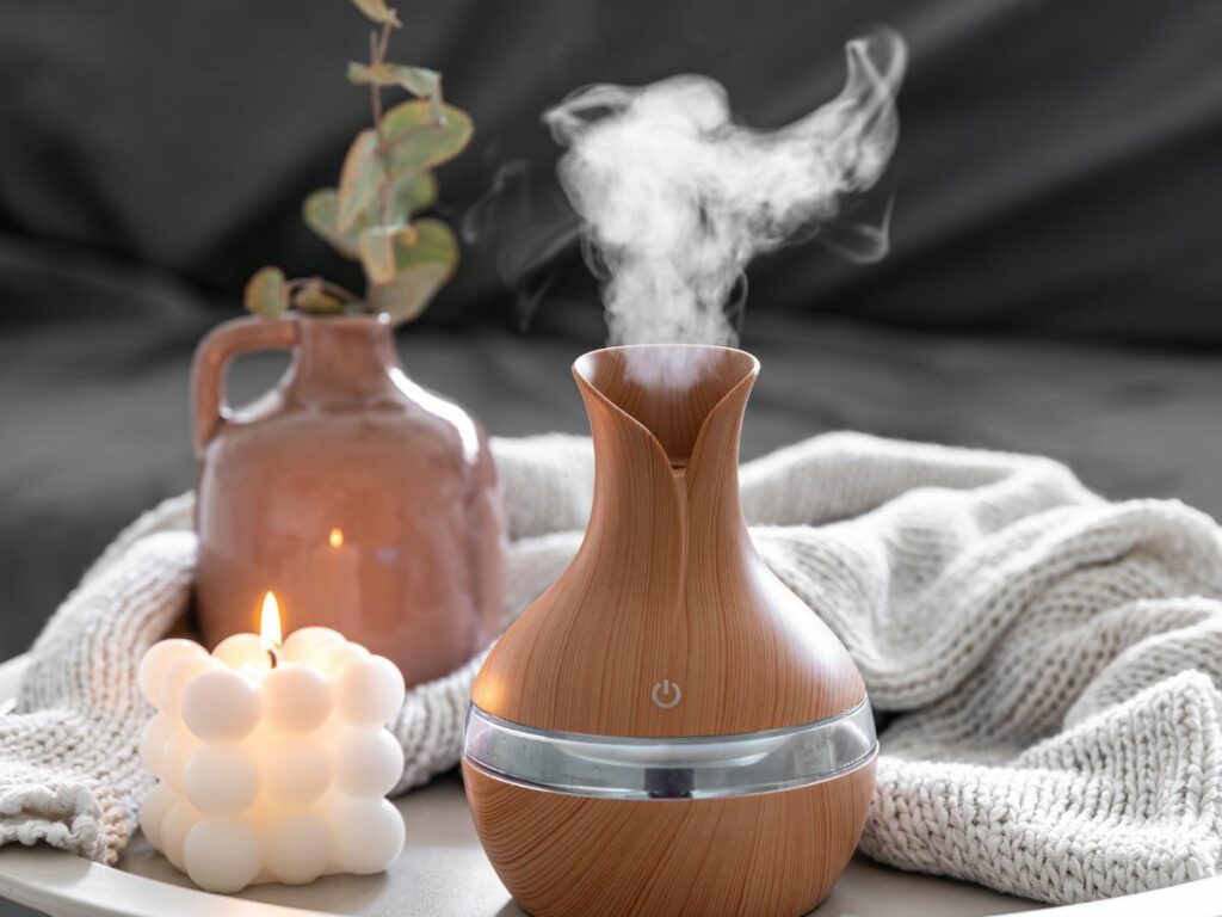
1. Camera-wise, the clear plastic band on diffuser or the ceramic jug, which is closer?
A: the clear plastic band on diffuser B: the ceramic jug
A: the clear plastic band on diffuser
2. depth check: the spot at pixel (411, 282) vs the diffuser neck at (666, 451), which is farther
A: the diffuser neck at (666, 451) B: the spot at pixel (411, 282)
B: the spot at pixel (411, 282)
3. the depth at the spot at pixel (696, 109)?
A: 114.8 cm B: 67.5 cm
B: 67.5 cm
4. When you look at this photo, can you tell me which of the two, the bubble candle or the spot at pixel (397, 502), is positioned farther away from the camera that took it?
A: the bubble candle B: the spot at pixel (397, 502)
B: the spot at pixel (397, 502)
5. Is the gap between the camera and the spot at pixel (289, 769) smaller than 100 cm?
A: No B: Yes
B: Yes
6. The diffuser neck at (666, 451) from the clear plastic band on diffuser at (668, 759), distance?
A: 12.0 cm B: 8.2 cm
B: 8.2 cm
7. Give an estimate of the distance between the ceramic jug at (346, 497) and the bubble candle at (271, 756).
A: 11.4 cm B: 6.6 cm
A: 11.4 cm
